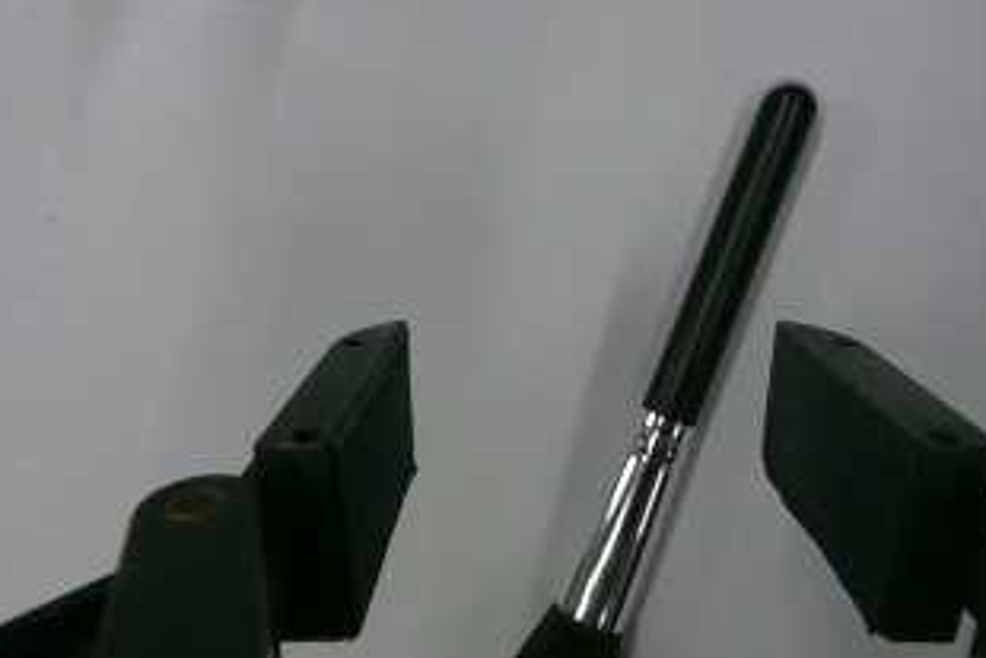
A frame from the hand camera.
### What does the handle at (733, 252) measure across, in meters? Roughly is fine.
around 0.01m

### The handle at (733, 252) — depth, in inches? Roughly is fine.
around 6in

